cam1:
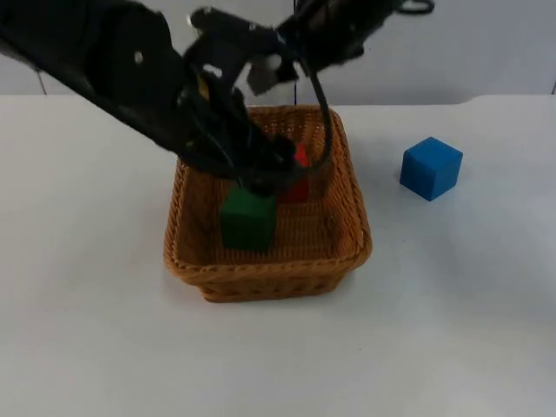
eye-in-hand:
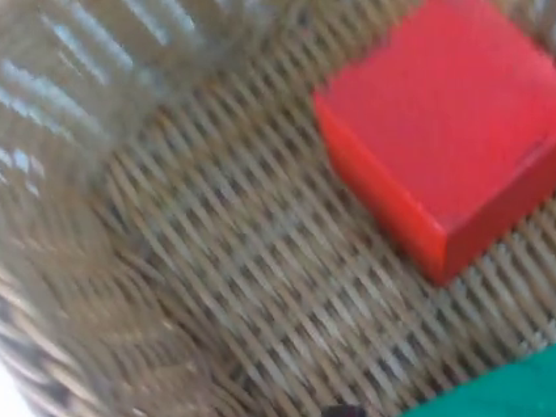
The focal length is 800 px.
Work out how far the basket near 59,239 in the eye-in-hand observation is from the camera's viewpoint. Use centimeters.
23.2 cm
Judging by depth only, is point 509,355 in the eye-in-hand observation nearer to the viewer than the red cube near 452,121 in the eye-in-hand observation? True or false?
false
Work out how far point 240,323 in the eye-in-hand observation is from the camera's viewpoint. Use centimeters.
23.9 cm
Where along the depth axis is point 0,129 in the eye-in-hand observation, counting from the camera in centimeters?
23.4 cm
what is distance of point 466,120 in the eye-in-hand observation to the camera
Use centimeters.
19.2 cm
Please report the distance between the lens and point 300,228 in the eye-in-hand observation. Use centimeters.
24.8 cm
